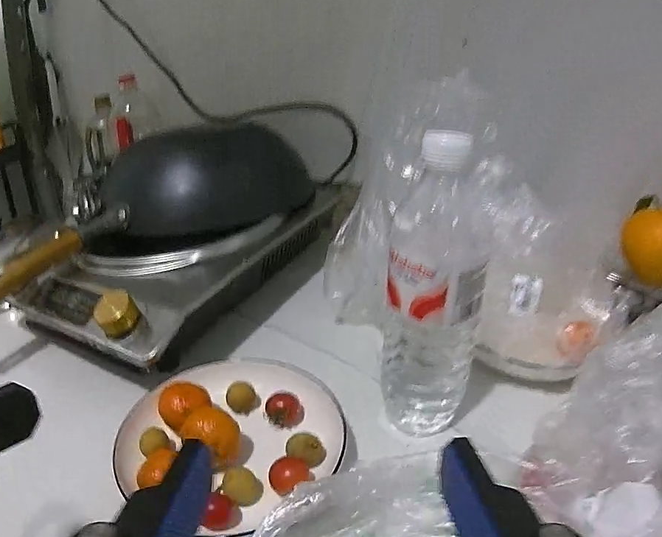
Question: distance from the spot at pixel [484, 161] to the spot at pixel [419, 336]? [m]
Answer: 0.224 meters

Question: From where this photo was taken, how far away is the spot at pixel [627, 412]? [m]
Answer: 0.219 meters

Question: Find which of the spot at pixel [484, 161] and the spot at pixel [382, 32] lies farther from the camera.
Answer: the spot at pixel [382, 32]

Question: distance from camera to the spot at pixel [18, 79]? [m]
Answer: 0.866 meters

